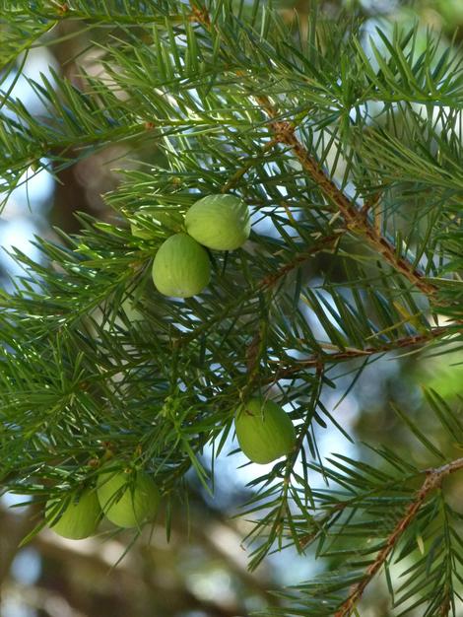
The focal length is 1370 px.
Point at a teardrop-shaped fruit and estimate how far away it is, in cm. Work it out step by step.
Location: (181, 267)
Edges: (179, 297), (182, 234)
Span in the image = sqrt((182 - 179)^2 + (297 - 234)^2) = 63 px
True span ≈ 3.0 cm
Distance = focal length * true span / span in the image = 1370 * 3.0 / 63 = 65.2 cm
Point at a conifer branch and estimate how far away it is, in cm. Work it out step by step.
Location: (343, 201)
Edges: (256, 97), (428, 296)
Span in the image = sqrt((428 - 256)^2 + (296 - 97)^2) = 263 px
True span ≈ 12.9 cm
Distance = focal length * true span / span in the image = 1370 * 12.9 / 263 = 67.2 cm
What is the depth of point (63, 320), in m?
0.685
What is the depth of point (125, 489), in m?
0.634
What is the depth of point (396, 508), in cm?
71.2
